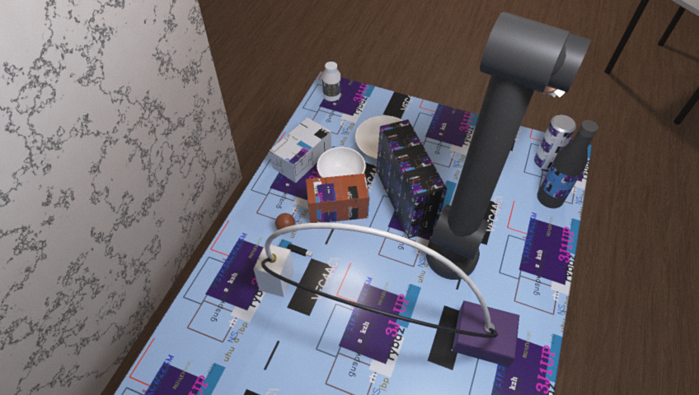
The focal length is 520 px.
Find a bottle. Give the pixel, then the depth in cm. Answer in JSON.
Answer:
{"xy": [331, 81], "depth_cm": 129.2}

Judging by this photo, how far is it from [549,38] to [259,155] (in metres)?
1.575

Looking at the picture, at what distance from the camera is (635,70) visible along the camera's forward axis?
95.15 inches

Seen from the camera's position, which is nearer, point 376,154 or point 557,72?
point 557,72

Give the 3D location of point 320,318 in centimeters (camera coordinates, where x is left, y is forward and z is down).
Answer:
(5.6, 99.5, 23.1)

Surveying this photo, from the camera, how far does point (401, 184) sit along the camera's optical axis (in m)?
1.051

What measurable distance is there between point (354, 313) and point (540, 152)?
569 mm

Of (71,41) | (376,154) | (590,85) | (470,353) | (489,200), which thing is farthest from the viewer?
(590,85)

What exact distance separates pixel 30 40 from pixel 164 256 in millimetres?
835

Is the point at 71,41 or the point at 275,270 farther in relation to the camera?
the point at 71,41

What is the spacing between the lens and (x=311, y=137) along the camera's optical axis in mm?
1182

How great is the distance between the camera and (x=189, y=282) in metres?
1.035

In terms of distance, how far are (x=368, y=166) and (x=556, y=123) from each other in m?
0.423

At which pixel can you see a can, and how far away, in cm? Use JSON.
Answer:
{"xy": [554, 140], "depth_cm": 113.7}

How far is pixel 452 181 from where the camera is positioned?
1.194 metres

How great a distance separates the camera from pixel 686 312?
1.709 m

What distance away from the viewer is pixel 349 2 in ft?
8.871

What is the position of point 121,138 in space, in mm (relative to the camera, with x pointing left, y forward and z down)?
(557, 1272, -144)

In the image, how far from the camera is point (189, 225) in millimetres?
1736

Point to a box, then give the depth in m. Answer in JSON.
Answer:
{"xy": [338, 198], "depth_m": 1.065}
